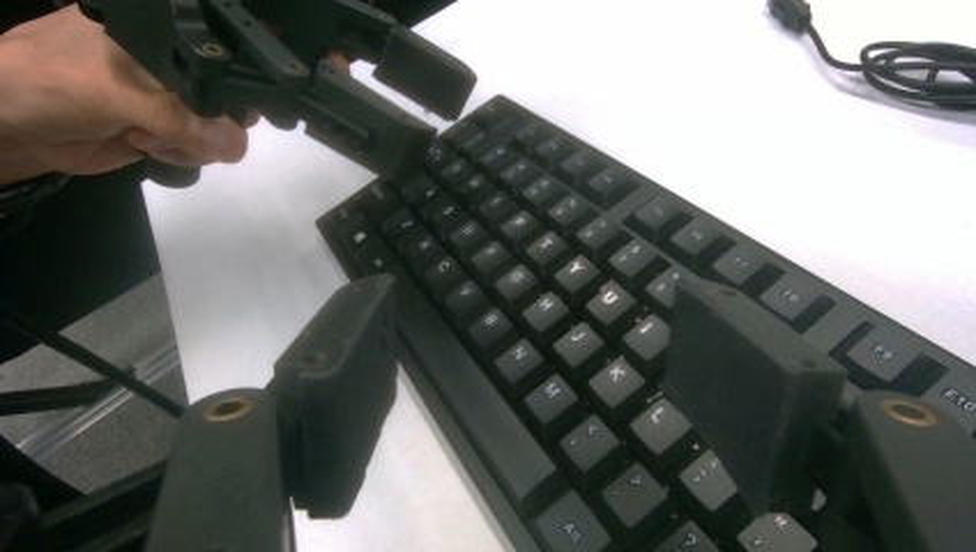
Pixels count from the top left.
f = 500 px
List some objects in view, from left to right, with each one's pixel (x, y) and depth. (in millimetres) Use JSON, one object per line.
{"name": "black computer keyboard", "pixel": [537, 272], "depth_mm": 199}
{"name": "coiled black cable", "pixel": [942, 74], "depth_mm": 225}

